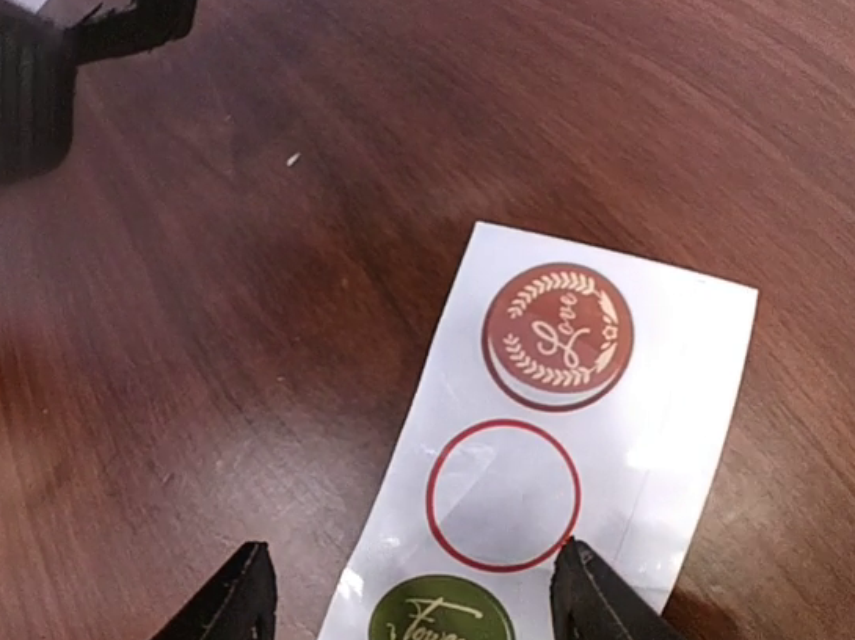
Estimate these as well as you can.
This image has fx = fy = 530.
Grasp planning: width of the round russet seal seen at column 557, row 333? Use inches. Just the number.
1.3
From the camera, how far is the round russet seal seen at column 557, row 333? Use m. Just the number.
0.111
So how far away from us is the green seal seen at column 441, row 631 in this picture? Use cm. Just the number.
9.9
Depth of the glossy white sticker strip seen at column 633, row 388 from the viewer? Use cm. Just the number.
10.1
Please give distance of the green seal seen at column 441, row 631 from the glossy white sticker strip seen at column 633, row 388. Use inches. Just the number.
2.6
